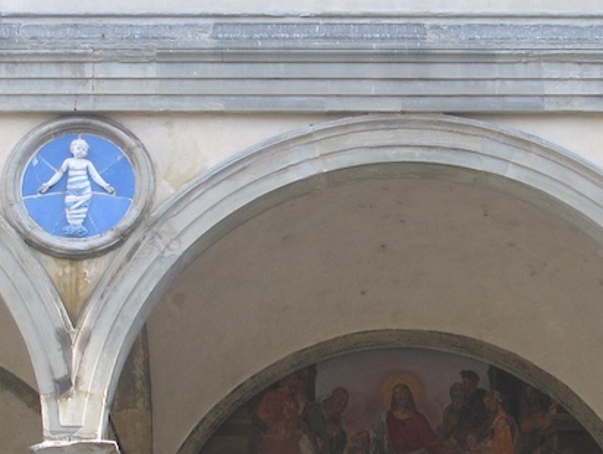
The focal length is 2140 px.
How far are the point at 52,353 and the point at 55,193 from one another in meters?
0.96

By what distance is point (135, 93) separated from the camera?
12.6m

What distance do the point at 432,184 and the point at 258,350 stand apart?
89.4 inches

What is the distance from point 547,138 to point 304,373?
361cm

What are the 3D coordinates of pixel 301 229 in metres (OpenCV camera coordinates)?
(0.00, 0.02, 14.04)

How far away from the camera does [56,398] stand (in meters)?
12.1

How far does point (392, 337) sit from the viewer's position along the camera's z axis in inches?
604

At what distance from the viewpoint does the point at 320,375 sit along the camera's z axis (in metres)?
15.4

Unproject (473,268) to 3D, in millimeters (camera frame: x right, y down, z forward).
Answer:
(1175, 281, 14625)

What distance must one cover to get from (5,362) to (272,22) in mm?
3588

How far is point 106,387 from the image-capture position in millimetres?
12159

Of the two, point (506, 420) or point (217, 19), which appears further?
point (506, 420)

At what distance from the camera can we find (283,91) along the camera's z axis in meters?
12.6

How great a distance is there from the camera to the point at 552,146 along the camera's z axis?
12.4m

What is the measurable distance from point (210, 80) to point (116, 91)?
0.55 m

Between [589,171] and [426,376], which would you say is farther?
[426,376]

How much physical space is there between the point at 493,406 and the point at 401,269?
4.35 ft

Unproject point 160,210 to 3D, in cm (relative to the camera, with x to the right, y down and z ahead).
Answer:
(-81, -9, 1236)

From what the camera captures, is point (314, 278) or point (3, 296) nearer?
point (3, 296)

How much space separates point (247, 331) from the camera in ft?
49.1

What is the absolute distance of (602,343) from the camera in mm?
14718
